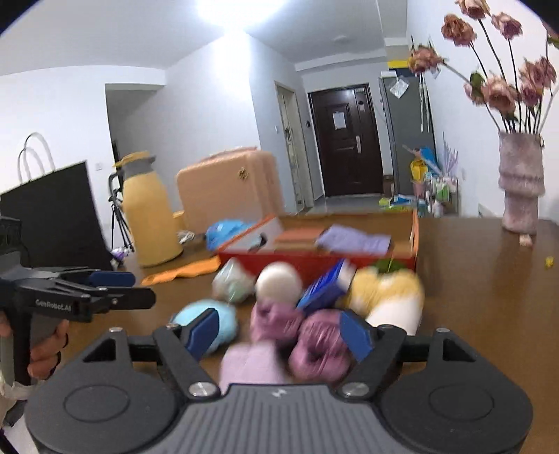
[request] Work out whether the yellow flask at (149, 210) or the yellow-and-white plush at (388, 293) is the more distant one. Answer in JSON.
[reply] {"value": "yellow flask"}
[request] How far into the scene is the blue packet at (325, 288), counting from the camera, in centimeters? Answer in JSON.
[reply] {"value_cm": 30.8}
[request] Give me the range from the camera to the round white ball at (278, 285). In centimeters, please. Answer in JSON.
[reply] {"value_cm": 34.9}
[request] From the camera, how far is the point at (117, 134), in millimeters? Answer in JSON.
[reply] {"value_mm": 3631}
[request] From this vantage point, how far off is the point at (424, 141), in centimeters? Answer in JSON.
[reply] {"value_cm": 246.7}
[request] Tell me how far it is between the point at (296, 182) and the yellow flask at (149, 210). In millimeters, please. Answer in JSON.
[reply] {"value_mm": 3505}
